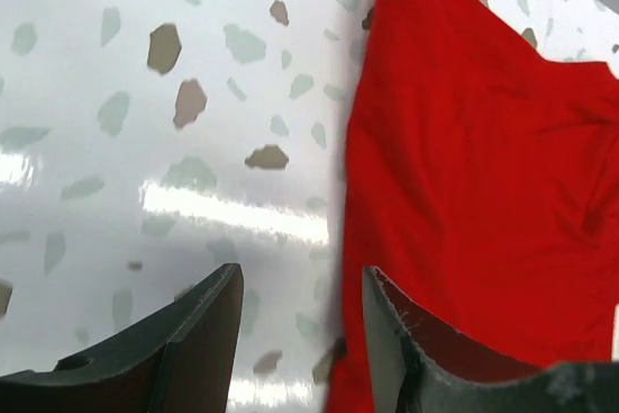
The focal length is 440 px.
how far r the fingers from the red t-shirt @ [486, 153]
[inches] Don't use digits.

six inches

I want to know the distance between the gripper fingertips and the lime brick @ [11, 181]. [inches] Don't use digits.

not in this picture

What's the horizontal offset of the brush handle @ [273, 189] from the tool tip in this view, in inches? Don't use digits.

not found

